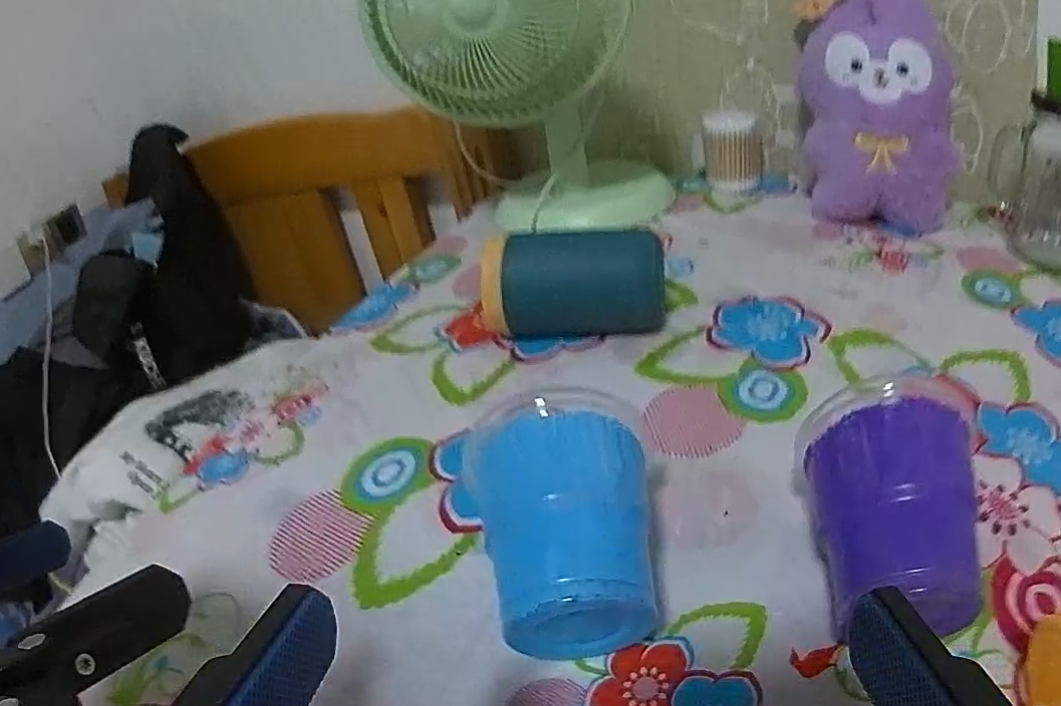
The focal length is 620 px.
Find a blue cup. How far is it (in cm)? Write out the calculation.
Location: (554, 468)
Edges: (484, 538), (650, 510)
Size in the image = √((650 - 484)² + (538 - 510)²) = 168 px
Real size ≈ 6.0 cm
Depth = focal length × real size / size in the image = 620 × 6.0 / 168 = 22.1 cm
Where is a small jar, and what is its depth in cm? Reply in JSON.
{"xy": [1056, 206], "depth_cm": 35.7}
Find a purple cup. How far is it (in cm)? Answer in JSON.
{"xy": [883, 454], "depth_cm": 19.5}
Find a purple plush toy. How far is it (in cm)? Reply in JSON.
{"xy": [872, 69], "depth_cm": 41.0}
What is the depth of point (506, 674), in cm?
21.8
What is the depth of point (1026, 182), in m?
0.372
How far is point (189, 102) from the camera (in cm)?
76.9
